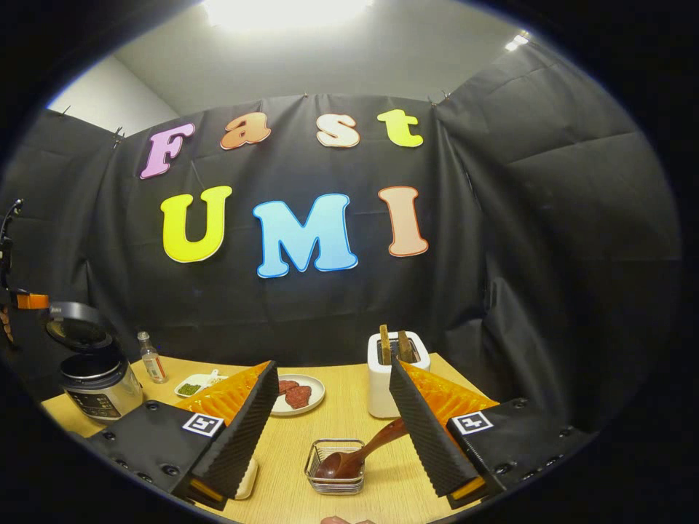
Input: How far into the scene is the spot at pixel (483, 406), counting from the camera? Use a full sentence.
Output: The z-distance from the camera to the spot at pixel (483, 406) is 7.4 centimeters.
Input: Which has the larger distance to the camera, the spot at pixel (231, 361) or the spot at pixel (451, 297)? Use a full sentence.
Output: Of the spot at pixel (231, 361) and the spot at pixel (451, 297), the more distant from the viewpoint is the spot at pixel (451, 297).
Input: Taking 170 centimeters as the threshold, is the spot at pixel (289, 274) beyond it from the camera? Write 1 for yes and 0 for no.
Output: 0
Input: Which sits in front relative to the camera, the spot at pixel (433, 105) or the spot at pixel (473, 141)? Use a full sentence.
Output: When the spot at pixel (433, 105) and the spot at pixel (473, 141) are compared by distance to the camera, the closer is the spot at pixel (473, 141).
Input: Please give distance of the spot at pixel (483, 406) from the spot at pixel (289, 274). Use a full sentence.
Output: The spot at pixel (289, 274) lies at a distance from the spot at pixel (483, 406) of about 73.8 centimeters.
Input: The spot at pixel (416, 121) is how far from the camera? Use a full sentence.
Output: From the viewpoint of this photo, the spot at pixel (416, 121) is 95.3 centimeters away.
